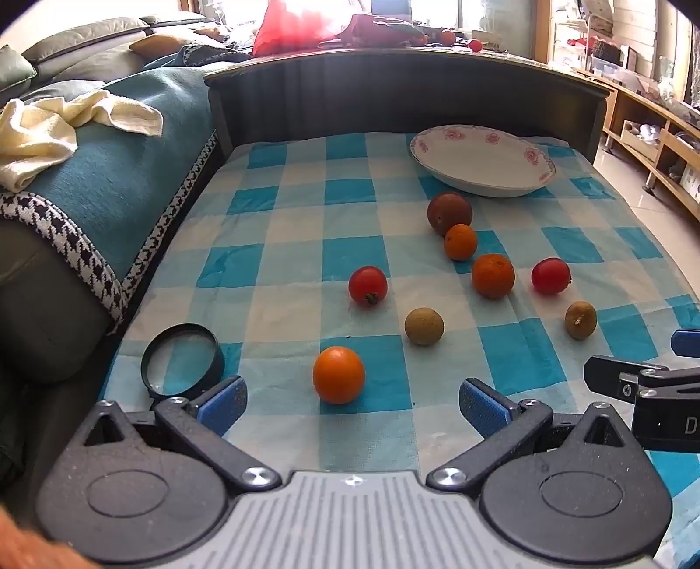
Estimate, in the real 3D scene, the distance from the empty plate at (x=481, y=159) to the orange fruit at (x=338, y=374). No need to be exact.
Somewhere around 35 cm.
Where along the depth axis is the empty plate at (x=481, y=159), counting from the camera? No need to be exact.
About 38 cm from the camera.
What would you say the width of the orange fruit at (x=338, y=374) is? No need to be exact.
I'd put it at 3 cm.
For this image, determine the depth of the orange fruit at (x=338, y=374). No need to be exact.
It's roughly 18 cm from the lens.
